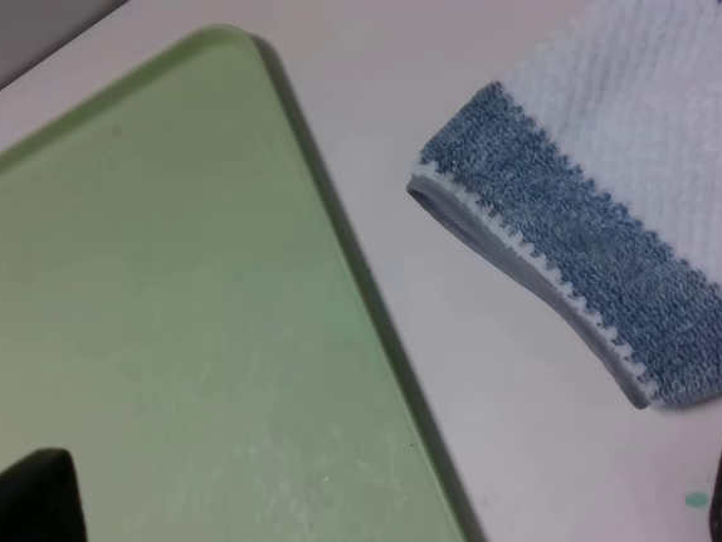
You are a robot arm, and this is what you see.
<question>Do you know how far the fingertips are from the towel near (603, 172)? Tell me briefly.</question>
<answer>Estimated at 229 millimetres.</answer>
